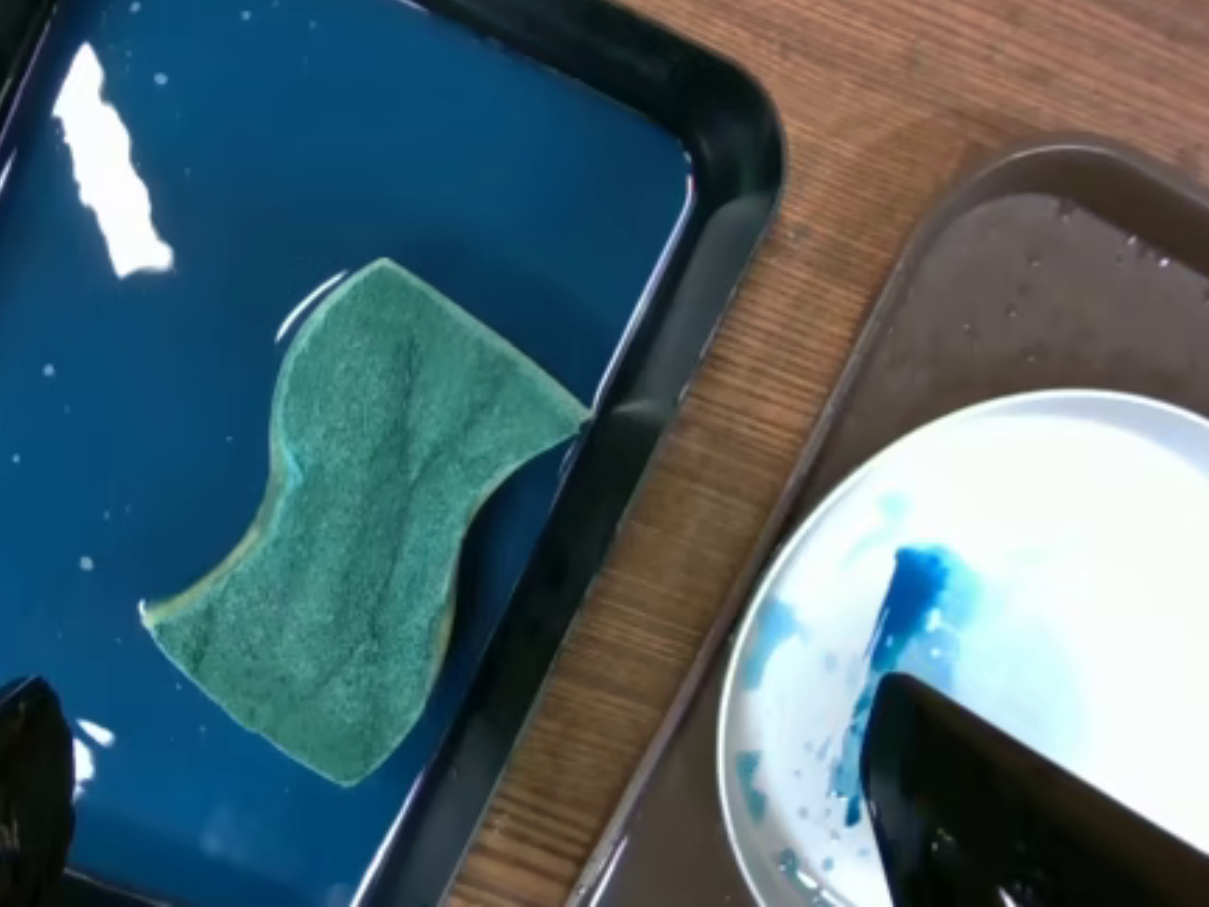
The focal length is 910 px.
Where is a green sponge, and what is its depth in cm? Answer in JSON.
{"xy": [415, 412], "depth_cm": 21.6}
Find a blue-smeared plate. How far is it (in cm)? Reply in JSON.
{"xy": [1067, 558], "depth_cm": 26.0}
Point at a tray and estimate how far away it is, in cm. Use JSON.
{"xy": [1087, 278], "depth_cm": 25.6}
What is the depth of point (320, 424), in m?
0.213
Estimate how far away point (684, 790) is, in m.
0.264
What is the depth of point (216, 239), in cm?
23.7
